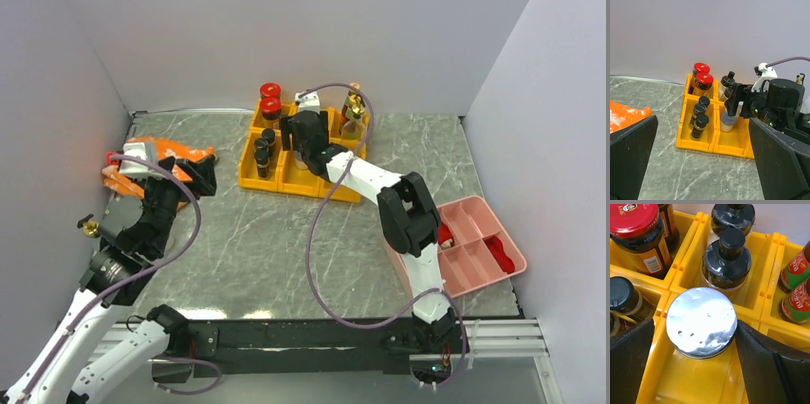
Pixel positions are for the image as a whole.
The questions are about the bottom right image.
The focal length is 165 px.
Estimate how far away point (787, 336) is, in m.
0.201
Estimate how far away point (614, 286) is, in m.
0.187
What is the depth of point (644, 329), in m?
0.126
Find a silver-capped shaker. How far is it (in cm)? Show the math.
Pixel: (701, 322)
Edge pixels: (680, 293), (722, 351)
Size in pixels = √((722 - 680)² + (351 - 293)²) = 72 px
Physical size ≈ 5.8 cm
Distance from the camera = focal length · physical size / size in pixels = 165 · 5.8 / 72 = 13.3 cm
